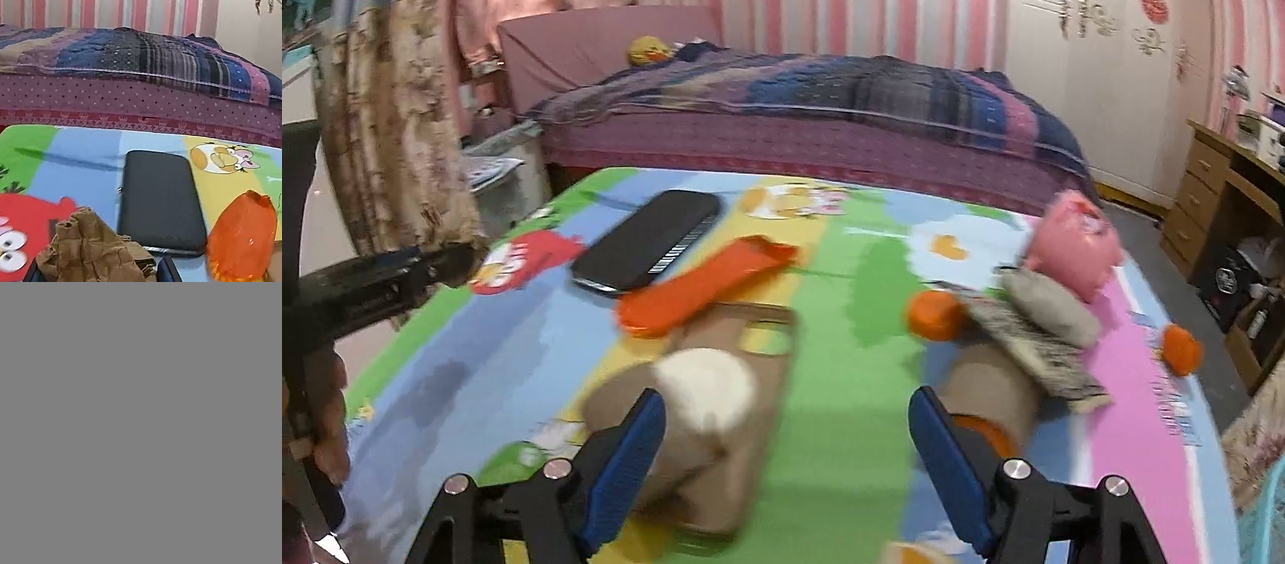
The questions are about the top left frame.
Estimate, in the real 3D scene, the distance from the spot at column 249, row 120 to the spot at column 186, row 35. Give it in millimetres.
Somewhere around 2031 millimetres.

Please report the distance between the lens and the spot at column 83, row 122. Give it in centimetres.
Close to 109.6 centimetres.

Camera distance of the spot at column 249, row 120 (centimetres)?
The spot at column 249, row 120 sits about 108.5 centimetres away.

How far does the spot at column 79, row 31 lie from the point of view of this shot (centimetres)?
Somewhere near 201.1 centimetres.

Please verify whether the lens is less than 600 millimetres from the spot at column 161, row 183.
Yes.

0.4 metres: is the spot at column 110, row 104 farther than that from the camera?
Yes.

